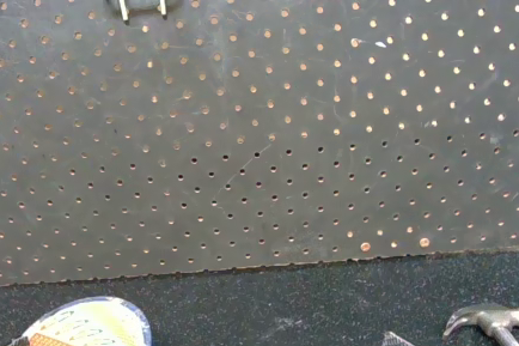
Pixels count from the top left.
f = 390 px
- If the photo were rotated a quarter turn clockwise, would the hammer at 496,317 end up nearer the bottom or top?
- bottom
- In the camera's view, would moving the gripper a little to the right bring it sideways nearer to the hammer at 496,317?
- yes
